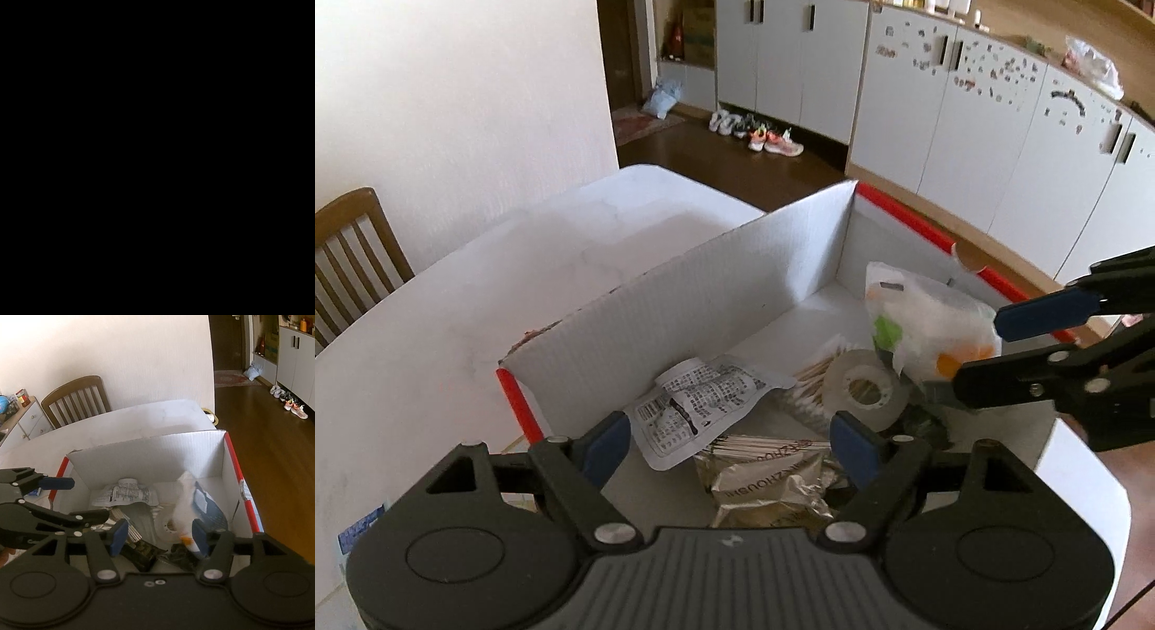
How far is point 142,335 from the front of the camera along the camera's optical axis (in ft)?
2.520

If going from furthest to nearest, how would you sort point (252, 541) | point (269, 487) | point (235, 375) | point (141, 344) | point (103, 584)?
point (235, 375) > point (269, 487) > point (141, 344) > point (252, 541) > point (103, 584)

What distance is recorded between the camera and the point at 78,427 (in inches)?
21.03

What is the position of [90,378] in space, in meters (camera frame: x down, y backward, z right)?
(-0.529, -0.868, -0.377)

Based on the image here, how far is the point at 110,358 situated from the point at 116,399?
0.895 ft

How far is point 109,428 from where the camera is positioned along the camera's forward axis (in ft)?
1.544

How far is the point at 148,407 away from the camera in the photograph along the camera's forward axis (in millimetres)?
492

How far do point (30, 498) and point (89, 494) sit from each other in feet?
0.609

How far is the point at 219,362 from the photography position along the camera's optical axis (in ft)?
7.031

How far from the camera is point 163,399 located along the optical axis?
109.5cm

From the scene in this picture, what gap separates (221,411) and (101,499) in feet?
5.328

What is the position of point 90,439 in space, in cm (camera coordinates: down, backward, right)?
(-9.1, -46.3, -18.0)

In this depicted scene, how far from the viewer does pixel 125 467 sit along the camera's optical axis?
0.941 feet

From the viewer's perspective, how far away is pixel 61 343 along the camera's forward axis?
0.718 meters

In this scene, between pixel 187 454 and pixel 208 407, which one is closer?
pixel 187 454

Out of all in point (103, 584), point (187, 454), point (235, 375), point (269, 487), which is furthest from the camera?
point (235, 375)

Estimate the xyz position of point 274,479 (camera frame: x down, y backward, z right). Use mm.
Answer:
(39, -1027, 782)

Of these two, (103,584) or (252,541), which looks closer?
(103,584)

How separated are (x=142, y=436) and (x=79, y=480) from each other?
182 mm

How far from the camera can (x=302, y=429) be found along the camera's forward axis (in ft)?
4.070

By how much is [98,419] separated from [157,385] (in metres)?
0.643

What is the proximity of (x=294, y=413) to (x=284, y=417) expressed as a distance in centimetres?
18.3
